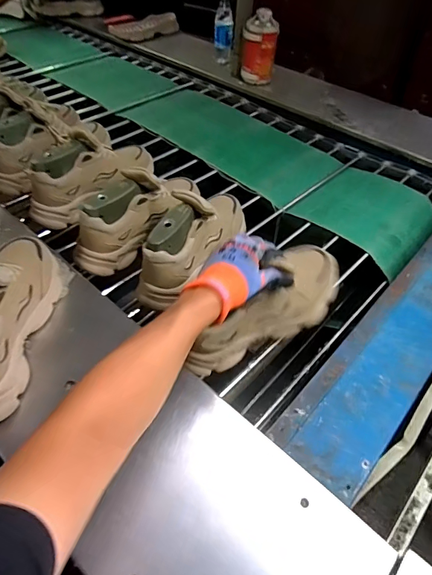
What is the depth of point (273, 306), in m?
0.547
